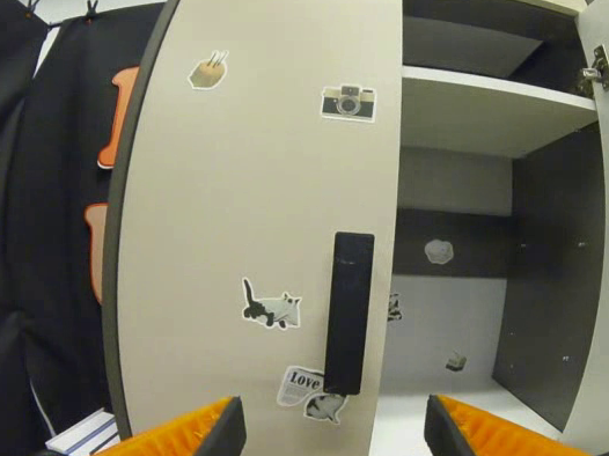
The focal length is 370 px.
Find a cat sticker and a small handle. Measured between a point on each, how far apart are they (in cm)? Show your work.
Cat sticker: pixel (265, 310), depth: about 31.1 cm
Small handle: pixel (353, 243), depth: about 28.1 cm
Offset in the image plane: about 10.3 cm
Depth offset = 31.1 - 28.1 = 3.0 cm
Total distance = sqrt(offset in the image plane^2 + depth offset^2) = sqrt(10.3^2 + 3.0^2) = 10.7 cm
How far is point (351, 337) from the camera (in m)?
0.277
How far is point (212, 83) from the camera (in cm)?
32.7
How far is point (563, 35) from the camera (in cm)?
39.1
